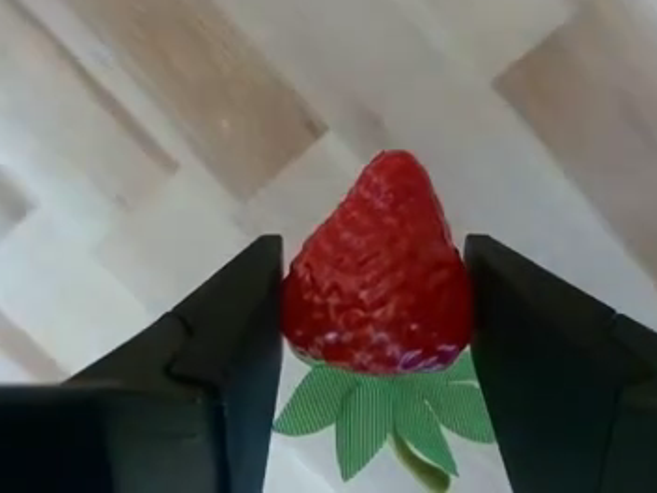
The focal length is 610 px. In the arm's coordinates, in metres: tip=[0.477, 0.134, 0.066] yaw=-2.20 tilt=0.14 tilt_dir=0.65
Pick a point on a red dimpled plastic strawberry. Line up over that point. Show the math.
Red dimpled plastic strawberry: at (377, 275)
Where the gripper would land: (385, 268)
Gap right in the picture ≈ -0.001 m
Gap up in the picture ≈ 0.009 m
Picture right, in the arm's axes = (cos(yaw), sin(yaw)) = (cos(-2.20), sin(-2.20)) = (-0.589, -0.808)
Picture up, in the arm's axes = (-sin(yaw), cos(yaw)) = (0.808, -0.589)
Move = gap right × picture right + gap up × picture up = -0.001 × (-0.589, -0.808) + 0.009 × (0.808, -0.589) = (0.008, -0.004) m
New position = tip + move = (0.477, 0.134) + (0.008, -0.004) = (0.485, 0.130) m
Distance to move = √(0.008² + (-0.004)²) = 0.009 m
Already lined up (within 0.02 m)? 0.009 < 0.02, so yes
